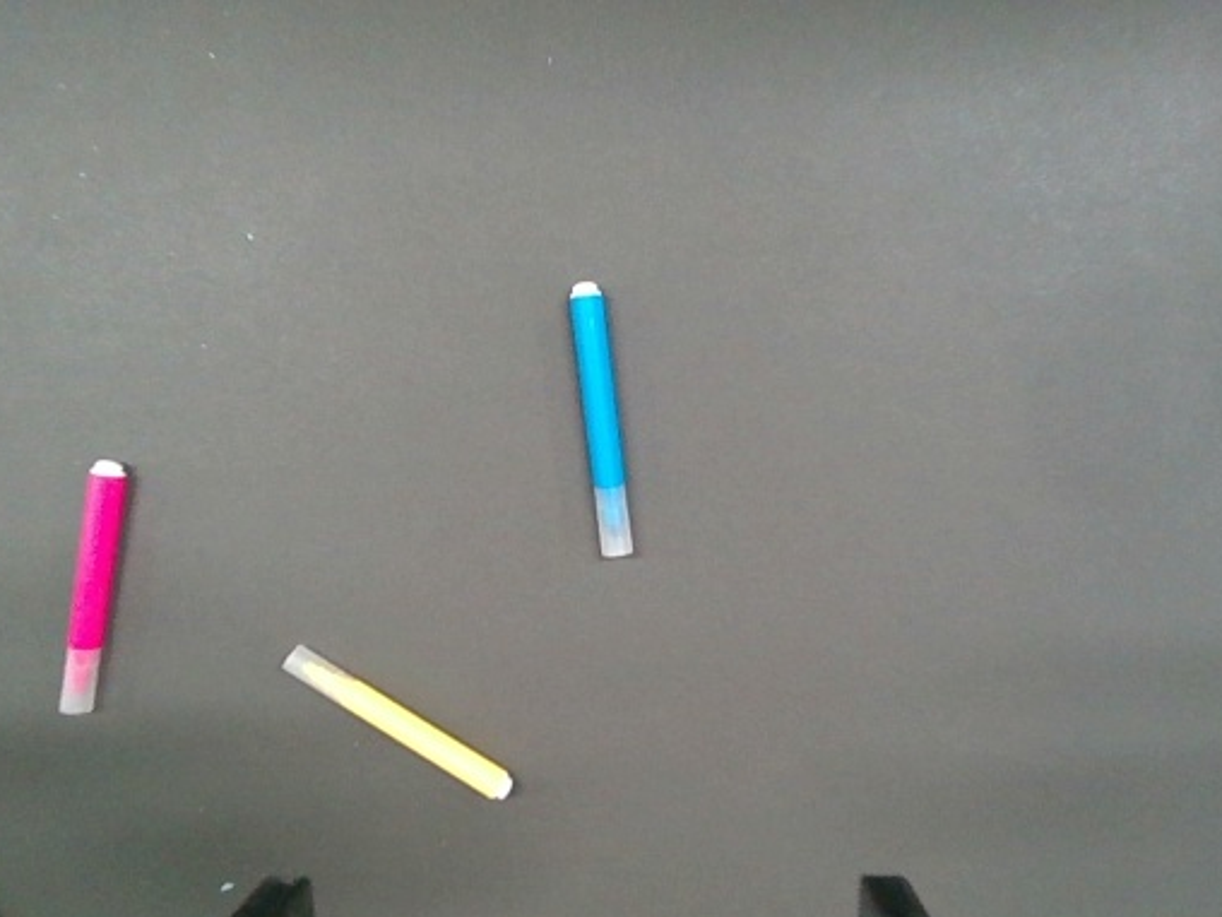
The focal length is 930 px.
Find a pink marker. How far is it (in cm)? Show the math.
Pixel: (107, 480)
Endpoints: (76, 712), (110, 462)
Span in pixels = √((110 − 76)² + (712 − 462)²) = 252 px
Real span ≈ 13.5 cm
Depth = focal length × real span / span in pixels = 930 × 13.5 / 252 = 49.8 cm
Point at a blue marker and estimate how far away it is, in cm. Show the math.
Pixel: (588, 306)
Endpoints: (584, 282), (618, 557)
Span in pixels = √((618 − 584)² + (557 − 282)²) = 277 px
Real span ≈ 13.4 cm
Depth = focal length × real span / span in pixels = 930 × 13.4 / 277 = 45.0 cm
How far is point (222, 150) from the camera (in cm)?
44.2
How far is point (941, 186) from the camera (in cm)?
44.4
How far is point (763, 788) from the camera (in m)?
0.498
